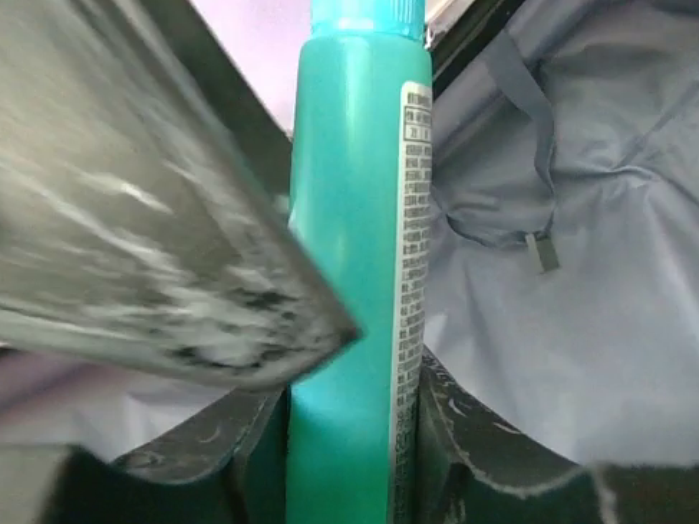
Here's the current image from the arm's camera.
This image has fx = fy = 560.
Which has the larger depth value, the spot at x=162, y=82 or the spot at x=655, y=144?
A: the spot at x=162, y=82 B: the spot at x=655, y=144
B
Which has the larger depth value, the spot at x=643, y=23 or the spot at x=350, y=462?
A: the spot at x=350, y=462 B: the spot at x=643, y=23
B
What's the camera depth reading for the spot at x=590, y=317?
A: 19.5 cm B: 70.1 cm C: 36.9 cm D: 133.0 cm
C
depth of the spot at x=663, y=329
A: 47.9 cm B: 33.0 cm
B
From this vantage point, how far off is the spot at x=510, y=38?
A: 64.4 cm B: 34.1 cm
B
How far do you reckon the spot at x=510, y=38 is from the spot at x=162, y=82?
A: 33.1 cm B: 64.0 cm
A
